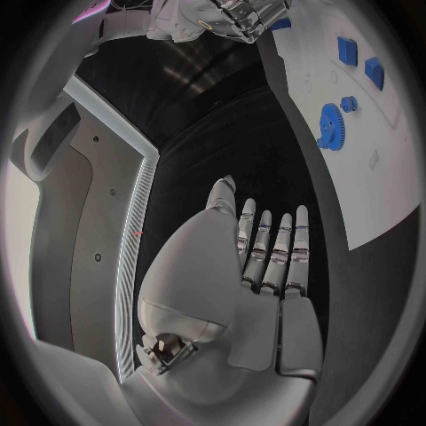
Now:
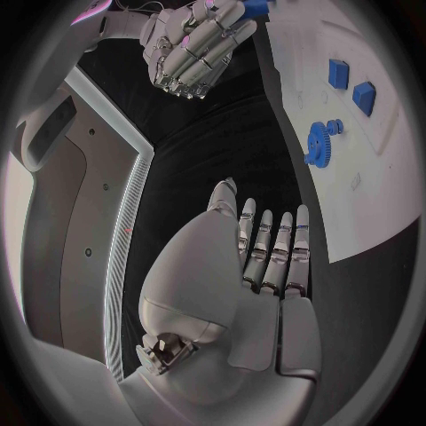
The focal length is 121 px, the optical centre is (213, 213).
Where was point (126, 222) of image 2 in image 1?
[134, 226]
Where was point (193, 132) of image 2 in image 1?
[196, 131]
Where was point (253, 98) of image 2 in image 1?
[255, 91]
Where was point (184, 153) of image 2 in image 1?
[189, 152]
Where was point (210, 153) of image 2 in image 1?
[216, 149]
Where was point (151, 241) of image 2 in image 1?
[160, 243]
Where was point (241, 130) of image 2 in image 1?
[246, 124]
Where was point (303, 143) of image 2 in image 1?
[313, 128]
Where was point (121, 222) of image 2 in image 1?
[129, 226]
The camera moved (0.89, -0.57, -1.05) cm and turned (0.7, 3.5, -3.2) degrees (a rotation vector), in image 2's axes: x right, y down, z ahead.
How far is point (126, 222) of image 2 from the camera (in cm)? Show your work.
Match in image 1: (134, 226)
Lens distortion: too large to triangulate
Depth by eye ≈ 120.6 cm
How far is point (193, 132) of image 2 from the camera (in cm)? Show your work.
Match in image 1: (196, 131)
Lens distortion: too large to triangulate
Depth by eye ≈ 116.2 cm
